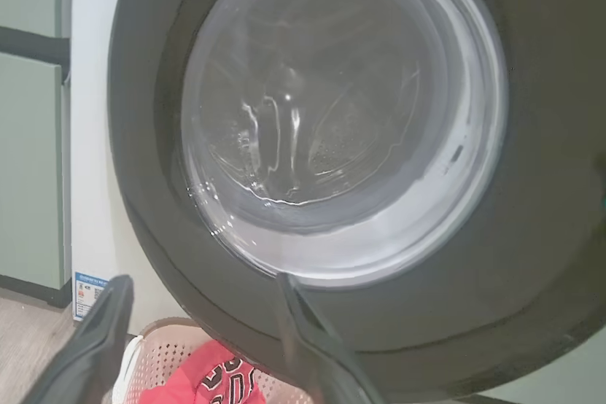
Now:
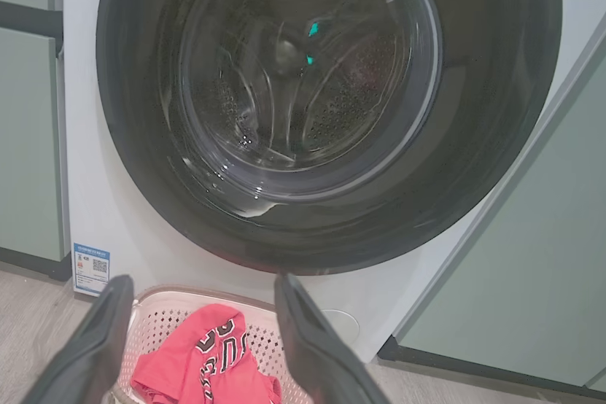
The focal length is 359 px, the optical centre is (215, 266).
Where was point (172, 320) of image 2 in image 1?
[176, 354]
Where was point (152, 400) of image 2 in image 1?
out of view
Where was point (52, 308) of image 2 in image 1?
[50, 337]
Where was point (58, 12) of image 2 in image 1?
[65, 39]
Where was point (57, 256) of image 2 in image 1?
[56, 283]
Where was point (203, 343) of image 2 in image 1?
[209, 380]
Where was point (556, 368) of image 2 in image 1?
[565, 401]
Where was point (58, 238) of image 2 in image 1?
[58, 265]
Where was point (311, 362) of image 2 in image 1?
on the gripper
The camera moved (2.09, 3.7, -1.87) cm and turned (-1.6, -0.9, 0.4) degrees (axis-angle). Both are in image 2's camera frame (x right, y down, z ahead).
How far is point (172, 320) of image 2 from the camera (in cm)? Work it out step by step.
Match in image 1: (176, 354)
Lens distortion: small
Without the rotation = (176, 354) rotated by (1.6, 0.9, -0.4) degrees = (183, 344)
Disparity in y = 344 − 320 = 24 px
Pixels from centre = 344 − 266 = 78 px
Depth = (focal length × move down − pixels from centre × move ahead) / disparity = (359 × 3.7 − 78 × (-1.87)) / 24 = (1328.3 − (-145.86)) / 24 = 1474.16 / 24 = 61.4 cm
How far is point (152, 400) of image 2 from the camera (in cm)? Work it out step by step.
Match in image 1: out of view, so can't triangulate
Estimated depth ≈ 54.0 cm
